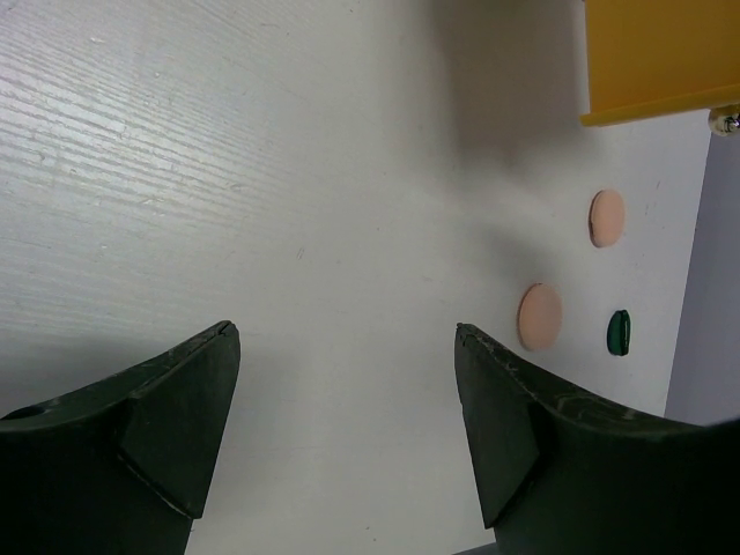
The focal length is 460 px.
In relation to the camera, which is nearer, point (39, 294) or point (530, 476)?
point (530, 476)

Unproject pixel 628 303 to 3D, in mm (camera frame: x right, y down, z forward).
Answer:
(317, 26, 534)

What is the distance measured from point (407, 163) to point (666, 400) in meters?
0.600

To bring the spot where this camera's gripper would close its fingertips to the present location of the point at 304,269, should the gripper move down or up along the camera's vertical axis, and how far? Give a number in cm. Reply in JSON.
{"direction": "up", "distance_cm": 2.3}

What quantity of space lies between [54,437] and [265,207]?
0.183 m

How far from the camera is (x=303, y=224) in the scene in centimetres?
24.9

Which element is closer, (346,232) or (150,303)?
(150,303)

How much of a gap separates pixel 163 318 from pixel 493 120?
0.892 ft

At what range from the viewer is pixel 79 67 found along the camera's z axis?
0.586 feet

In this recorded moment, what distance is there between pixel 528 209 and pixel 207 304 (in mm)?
282

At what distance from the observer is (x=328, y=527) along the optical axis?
0.922 ft

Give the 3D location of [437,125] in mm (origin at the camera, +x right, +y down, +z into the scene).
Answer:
(52, -106, 307)

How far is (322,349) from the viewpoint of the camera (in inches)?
10.43

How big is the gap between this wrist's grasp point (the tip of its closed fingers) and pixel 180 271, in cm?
10.2

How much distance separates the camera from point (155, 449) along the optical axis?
9.0 centimetres

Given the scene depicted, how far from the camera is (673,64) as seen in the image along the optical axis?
0.664 feet

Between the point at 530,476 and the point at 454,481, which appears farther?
the point at 454,481

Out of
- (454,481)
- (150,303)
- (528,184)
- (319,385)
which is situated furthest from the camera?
(528,184)

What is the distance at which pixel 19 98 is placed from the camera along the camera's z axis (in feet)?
0.551

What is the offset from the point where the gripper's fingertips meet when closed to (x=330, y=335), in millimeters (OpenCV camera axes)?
(-13, 15, 118)

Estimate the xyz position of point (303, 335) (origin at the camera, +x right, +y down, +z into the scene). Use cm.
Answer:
(-3.2, 3.0, 25.6)

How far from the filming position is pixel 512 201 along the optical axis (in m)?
0.369

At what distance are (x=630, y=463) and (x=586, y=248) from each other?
452 millimetres

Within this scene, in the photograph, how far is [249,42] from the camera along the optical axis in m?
0.220

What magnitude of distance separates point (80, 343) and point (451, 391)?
24.8 centimetres

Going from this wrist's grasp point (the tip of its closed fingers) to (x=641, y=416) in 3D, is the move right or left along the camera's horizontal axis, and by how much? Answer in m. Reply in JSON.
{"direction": "right", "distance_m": 0.051}

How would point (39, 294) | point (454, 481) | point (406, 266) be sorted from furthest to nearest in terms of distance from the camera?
point (454, 481), point (406, 266), point (39, 294)
